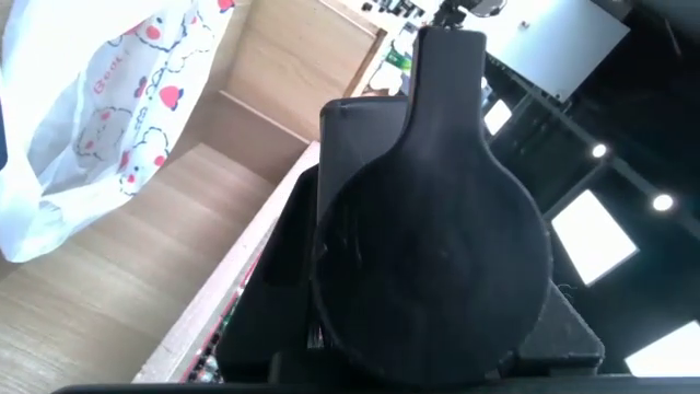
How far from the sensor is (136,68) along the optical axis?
17.29 inches

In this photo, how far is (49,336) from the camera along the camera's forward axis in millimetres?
430

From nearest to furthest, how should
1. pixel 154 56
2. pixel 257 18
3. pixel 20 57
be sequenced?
pixel 20 57, pixel 154 56, pixel 257 18

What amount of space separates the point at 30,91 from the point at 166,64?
16.2 cm

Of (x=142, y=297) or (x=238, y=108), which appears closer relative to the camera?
(x=142, y=297)

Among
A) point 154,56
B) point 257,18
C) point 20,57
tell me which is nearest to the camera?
point 20,57

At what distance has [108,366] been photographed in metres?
0.445

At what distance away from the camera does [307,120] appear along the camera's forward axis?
31.72 inches

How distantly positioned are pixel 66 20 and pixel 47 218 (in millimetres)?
213

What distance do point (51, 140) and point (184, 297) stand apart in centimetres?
28.5

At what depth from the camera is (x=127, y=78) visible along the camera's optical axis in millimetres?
442

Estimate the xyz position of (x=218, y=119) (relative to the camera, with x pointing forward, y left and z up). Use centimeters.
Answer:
(81.3, 30.0, 17.1)

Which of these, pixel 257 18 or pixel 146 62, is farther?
pixel 257 18

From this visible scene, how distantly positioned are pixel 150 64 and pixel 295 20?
14.61 inches

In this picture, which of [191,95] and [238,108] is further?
[238,108]

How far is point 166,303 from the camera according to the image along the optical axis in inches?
21.25

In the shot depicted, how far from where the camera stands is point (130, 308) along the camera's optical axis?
1.656ft

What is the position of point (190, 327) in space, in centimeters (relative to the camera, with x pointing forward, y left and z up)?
(37.0, 16.6, -13.8)

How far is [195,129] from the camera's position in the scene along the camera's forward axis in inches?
31.60

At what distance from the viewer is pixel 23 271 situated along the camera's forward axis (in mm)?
460

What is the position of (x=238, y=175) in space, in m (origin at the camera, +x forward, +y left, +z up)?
(0.843, 0.261, 0.046)

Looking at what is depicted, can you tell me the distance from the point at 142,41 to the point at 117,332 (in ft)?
1.246

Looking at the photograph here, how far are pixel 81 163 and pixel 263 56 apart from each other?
1.421 feet
